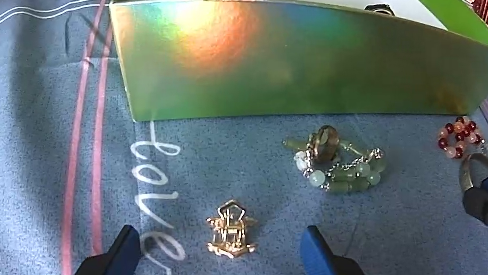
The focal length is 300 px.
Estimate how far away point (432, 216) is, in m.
0.136
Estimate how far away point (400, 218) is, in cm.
13.5
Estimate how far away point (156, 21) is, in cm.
10.7
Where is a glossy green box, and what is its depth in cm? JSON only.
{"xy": [193, 57], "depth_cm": 12.5}
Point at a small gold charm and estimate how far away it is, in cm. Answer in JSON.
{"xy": [230, 239], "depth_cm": 12.5}
